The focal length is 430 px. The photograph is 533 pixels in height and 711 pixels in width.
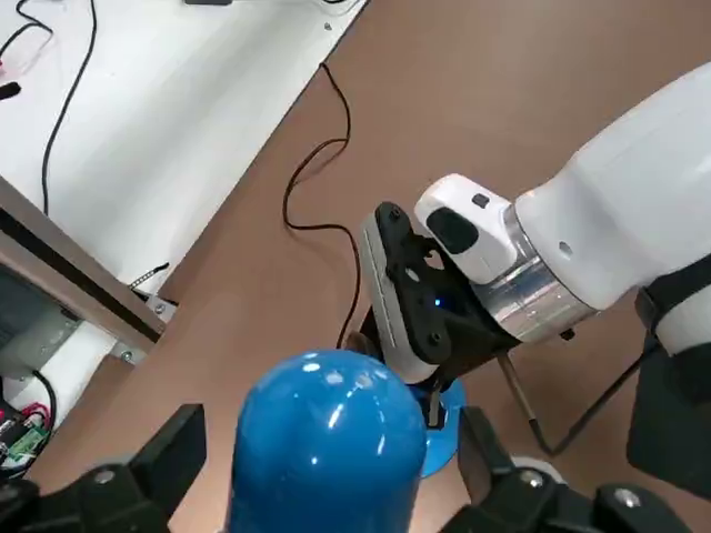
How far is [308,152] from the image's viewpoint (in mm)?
597

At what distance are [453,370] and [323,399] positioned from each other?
191 millimetres

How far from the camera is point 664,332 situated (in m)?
0.27

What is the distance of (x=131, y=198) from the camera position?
0.57 meters

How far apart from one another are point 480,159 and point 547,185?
35.3cm

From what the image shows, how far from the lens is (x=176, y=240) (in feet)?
1.76

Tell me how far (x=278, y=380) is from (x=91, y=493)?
0.187 ft

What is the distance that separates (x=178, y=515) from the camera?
394 mm

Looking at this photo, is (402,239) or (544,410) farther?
(544,410)

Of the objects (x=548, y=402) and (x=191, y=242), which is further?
(x=191, y=242)

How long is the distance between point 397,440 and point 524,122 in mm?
603

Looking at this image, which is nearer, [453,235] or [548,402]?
[453,235]

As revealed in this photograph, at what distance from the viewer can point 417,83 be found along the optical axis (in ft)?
2.16

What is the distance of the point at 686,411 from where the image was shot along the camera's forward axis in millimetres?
425

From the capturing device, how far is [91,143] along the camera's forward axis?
2.030ft

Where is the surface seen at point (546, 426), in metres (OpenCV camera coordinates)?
(0.188, 0.155, 0.428)

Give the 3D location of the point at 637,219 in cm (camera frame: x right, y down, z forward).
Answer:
(14.0, -2.7, 21.4)

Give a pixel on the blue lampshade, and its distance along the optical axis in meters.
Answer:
(327, 443), 0.119 meters
